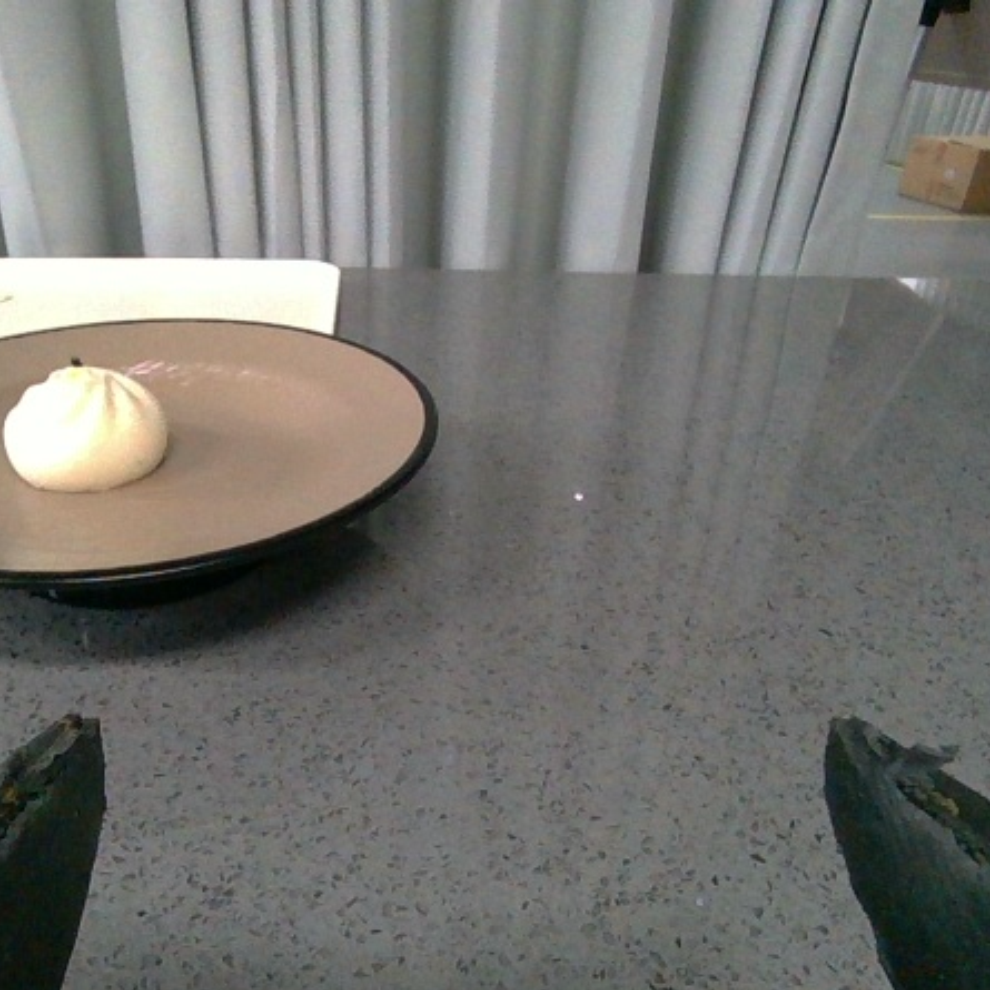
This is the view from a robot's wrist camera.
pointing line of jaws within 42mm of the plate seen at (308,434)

nope

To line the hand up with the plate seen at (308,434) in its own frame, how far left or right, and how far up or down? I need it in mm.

Move 36mm left and 72mm down.

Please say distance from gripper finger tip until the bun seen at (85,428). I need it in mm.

The gap is 244mm.

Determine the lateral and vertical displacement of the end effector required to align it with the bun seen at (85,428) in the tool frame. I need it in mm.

Shift 110mm left and 50mm down.

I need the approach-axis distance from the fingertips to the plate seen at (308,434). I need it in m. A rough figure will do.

Roughly 0.26m ahead of the tips.

